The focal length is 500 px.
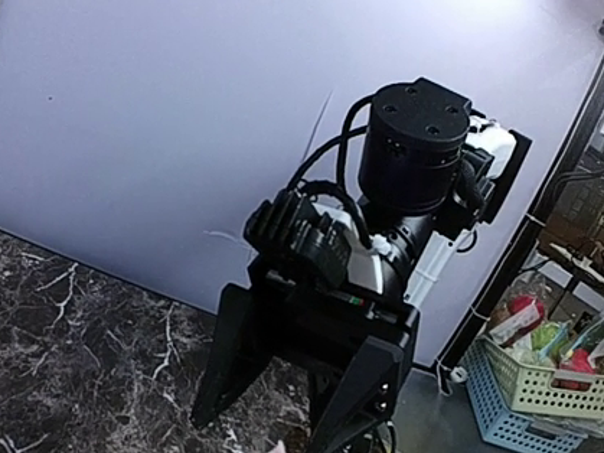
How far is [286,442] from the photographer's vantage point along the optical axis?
58.8cm

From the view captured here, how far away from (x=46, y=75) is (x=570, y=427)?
3.494ft

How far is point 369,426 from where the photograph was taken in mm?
252

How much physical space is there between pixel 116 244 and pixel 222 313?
620 mm

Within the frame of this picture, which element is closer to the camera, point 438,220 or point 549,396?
point 438,220

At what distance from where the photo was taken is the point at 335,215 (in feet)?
0.674

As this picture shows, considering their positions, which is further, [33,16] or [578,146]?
[578,146]

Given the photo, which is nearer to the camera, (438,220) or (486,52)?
(438,220)

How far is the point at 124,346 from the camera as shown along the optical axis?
62.0cm

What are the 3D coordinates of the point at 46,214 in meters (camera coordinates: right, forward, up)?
(-0.448, 0.793, 0.027)

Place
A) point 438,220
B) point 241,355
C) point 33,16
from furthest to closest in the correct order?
point 33,16 > point 438,220 > point 241,355

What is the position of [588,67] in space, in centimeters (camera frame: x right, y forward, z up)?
(50.0, 73.5, 28.1)

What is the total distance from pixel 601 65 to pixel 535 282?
0.419 m

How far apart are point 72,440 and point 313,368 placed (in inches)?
12.48

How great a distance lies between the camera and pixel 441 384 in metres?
0.896

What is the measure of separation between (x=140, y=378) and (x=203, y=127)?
1.294ft

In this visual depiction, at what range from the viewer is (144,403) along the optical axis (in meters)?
0.542

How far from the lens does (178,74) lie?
0.729 m

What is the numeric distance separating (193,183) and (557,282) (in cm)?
66.9

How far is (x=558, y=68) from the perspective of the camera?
73.7 centimetres

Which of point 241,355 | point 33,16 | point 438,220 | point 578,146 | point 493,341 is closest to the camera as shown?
point 241,355

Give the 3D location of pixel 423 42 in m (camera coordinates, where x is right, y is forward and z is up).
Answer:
(0.191, 0.725, 0.287)

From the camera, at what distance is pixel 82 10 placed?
0.687m
